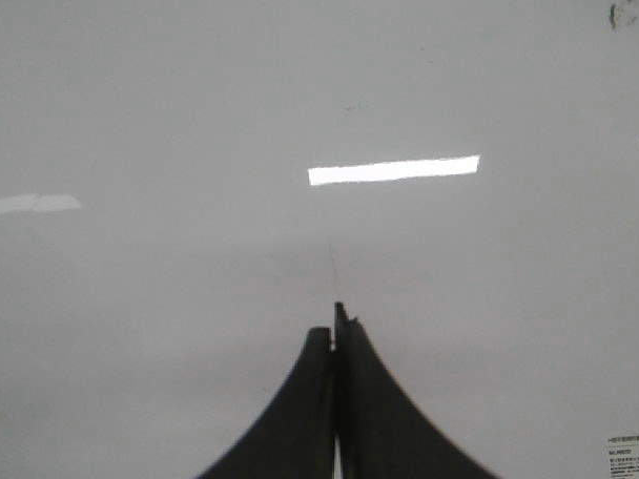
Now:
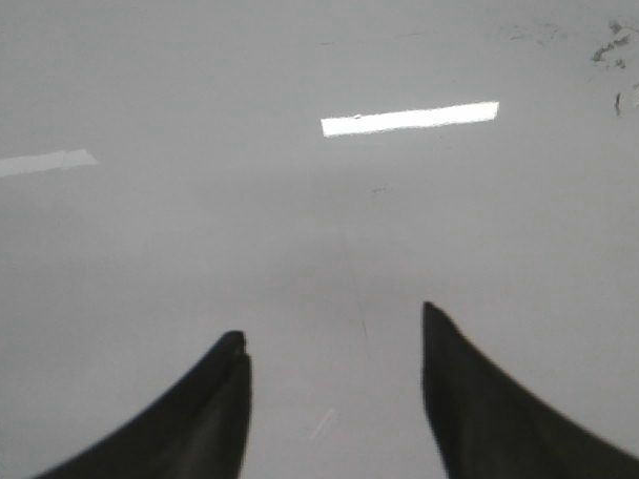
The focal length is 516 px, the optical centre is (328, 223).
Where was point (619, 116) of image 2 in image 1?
[614, 28]
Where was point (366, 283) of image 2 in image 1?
[337, 211]
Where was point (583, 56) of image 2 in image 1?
out of view
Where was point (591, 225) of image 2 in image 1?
[588, 145]
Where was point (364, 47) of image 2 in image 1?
out of view
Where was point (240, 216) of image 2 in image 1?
[196, 135]
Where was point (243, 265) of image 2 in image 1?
[197, 190]
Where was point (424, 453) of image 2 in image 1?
hidden
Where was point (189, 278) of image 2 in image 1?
[135, 207]
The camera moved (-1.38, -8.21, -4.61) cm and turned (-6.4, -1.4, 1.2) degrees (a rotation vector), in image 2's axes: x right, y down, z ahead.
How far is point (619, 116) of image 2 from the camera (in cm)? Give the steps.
In image 1: (614, 28)
Lens distortion: small
Corrected for the turn = (614, 28) rotated by (6.4, 1.4, -1.2) degrees = (641, -51)
Shift in y = -51 − 116 = -167 px
Pixels from centre = -51 − 223 = -274 px
Depth = (focal length × move down − pixels from centre × move ahead) / shift = (516 × (-8.21) − (-274) × (-4.61)) / (-167) = (-4236.36 − 1263.14) / (-167) = -5499.5 / (-167) = 32.9 cm
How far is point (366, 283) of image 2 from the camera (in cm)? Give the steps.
In image 1: (337, 211)
Lens distortion: small
Corrected for the turn = (337, 211) rotated by (6.4, 1.4, -1.2) degrees = (349, 153)
Shift in y = 153 − 283 = -130 px
Pixels from centre = 153 − 223 = -70 px
Depth = (focal length × move down − pixels from centre × move ahead) / shift = (516 × (-8.21) − (-70) × (-4.61)) / (-130) = (-4236.36 − 322.7) / (-130) = -4559.06 / (-130) = 35.1 cm
